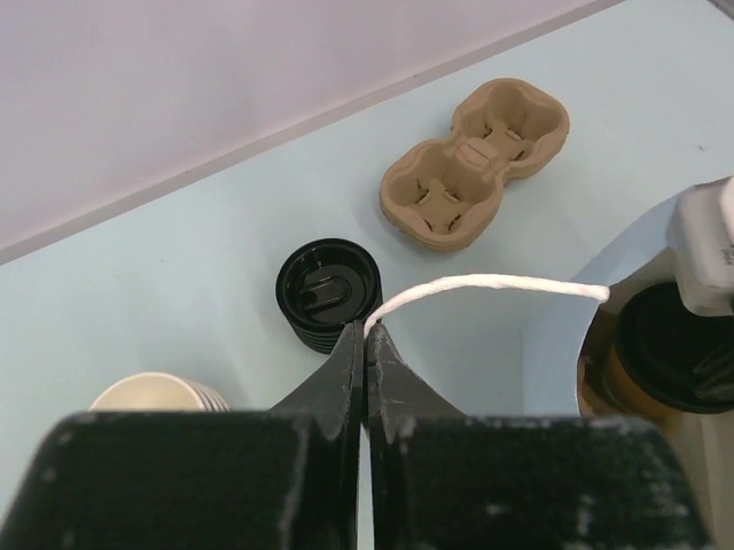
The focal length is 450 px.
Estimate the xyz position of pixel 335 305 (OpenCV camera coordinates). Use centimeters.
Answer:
(-3.1, 2.3, 39.0)

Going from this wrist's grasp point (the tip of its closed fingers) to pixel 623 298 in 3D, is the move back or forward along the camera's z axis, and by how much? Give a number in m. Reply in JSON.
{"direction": "forward", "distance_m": 0.171}

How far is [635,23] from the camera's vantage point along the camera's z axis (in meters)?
0.58

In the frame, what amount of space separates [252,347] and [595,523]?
1.438 feet

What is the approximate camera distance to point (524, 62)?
56.8cm

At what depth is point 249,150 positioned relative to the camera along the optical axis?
1.804 feet

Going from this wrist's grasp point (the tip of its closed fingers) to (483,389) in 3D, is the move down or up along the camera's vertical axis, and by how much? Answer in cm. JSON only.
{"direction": "down", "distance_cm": 8.5}

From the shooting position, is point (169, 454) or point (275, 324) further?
point (275, 324)

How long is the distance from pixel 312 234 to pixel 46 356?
0.30m

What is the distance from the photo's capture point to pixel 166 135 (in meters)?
0.49

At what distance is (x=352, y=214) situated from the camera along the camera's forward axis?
1.627 feet

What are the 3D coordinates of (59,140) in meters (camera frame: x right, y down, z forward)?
(-0.311, -0.138, 0.442)

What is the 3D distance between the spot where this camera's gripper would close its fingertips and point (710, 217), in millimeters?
127

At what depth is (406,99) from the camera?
0.56 metres

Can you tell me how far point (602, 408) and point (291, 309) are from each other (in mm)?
282

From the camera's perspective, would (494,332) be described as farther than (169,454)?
Yes

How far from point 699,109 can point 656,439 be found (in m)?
0.64

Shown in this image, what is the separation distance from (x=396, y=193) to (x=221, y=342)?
0.750ft

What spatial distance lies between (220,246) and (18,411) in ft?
0.82

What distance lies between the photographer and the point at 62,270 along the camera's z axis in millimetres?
494

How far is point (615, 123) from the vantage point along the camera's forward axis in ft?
1.71

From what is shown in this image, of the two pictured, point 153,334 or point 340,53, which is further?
point 340,53

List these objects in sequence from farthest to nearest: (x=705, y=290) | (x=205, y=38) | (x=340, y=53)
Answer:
(x=340, y=53) > (x=205, y=38) > (x=705, y=290)

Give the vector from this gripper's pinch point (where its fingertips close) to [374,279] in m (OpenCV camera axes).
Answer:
(0.005, -0.017, 0.229)

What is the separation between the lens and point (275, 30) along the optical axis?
0.45 meters

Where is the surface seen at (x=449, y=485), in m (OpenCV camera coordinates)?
(0.005, 0.014, 0.031)

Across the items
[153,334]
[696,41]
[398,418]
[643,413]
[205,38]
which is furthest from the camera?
[696,41]
